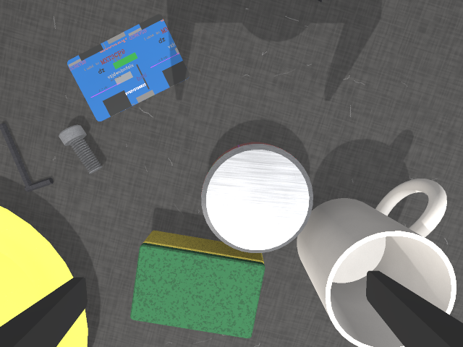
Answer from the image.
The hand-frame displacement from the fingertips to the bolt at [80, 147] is 11.6 centimetres to the left, 4.7 centimetres up and 13.8 centimetres forward.
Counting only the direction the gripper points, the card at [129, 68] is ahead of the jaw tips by 14.9 centimetres.
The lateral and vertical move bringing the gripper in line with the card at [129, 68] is 7.8 centimetres to the left and 11.0 centimetres up.
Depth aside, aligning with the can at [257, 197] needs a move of 2.3 centimetres to the right and 1.1 centimetres up.
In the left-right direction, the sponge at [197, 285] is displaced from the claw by 2.3 centimetres to the left.
